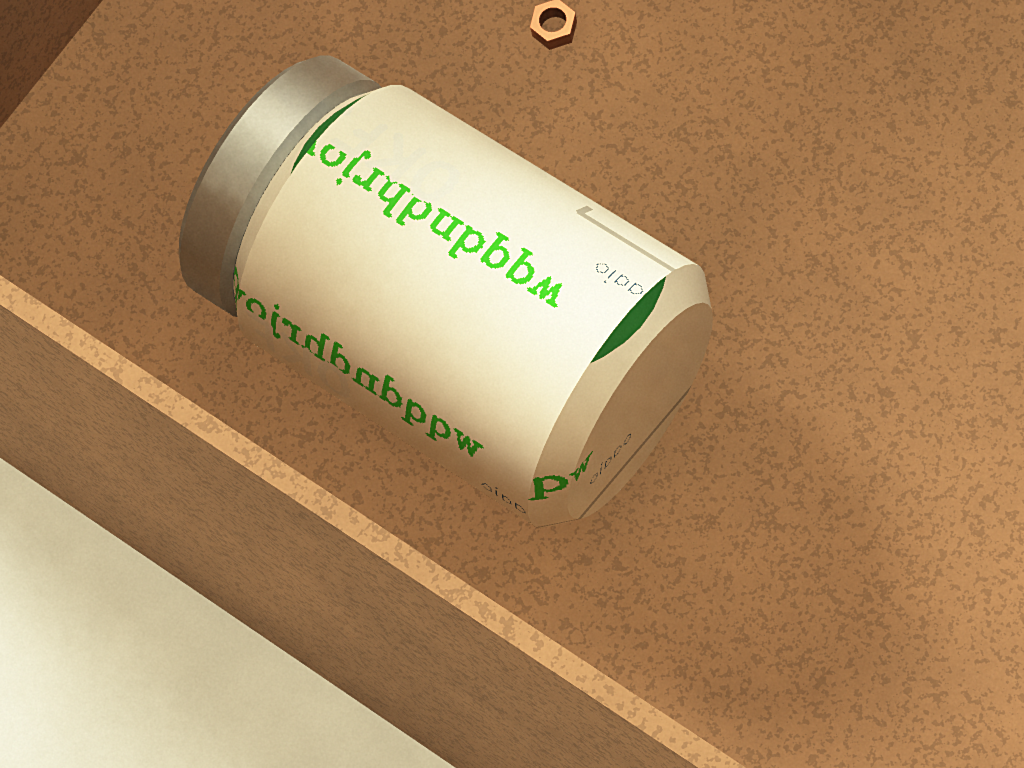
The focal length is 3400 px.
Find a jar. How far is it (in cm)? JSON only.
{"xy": [446, 288], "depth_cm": 70.8}
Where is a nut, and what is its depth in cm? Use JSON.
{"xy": [552, 12], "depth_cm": 79.7}
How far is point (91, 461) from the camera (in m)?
0.696
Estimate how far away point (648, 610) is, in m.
0.746
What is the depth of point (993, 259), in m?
0.766
